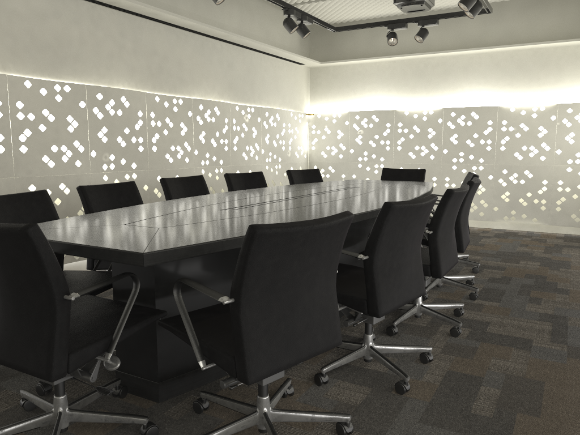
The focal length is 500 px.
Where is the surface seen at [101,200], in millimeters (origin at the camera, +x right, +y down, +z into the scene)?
(-1019, -93, 2708)

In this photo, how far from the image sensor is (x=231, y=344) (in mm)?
1482

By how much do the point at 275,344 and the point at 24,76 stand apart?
2.89 metres

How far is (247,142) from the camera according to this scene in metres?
5.55

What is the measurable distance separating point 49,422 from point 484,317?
2238 millimetres

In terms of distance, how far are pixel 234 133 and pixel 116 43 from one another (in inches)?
64.5

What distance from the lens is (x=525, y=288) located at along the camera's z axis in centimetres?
343

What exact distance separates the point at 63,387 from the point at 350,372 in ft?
3.67

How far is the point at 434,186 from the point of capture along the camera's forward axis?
621 cm

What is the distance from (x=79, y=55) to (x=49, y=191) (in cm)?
103

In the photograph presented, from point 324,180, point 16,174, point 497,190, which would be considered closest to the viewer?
point 16,174

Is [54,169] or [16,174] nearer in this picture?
[16,174]

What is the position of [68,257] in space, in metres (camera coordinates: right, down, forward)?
(-1.62, 0.30, 3.69)

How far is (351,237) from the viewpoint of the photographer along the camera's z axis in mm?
2886

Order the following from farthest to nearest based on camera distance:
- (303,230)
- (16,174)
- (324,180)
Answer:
(324,180) > (16,174) > (303,230)

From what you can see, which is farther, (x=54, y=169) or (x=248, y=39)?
(x=248, y=39)

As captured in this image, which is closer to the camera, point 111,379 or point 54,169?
point 111,379

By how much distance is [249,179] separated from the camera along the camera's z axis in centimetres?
403

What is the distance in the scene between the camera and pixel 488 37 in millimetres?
5710

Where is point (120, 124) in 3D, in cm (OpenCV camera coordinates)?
(-135, -74, 400)

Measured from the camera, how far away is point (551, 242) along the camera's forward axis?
16.7 ft

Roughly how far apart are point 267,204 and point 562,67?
4.38 metres

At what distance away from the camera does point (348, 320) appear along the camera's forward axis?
207cm
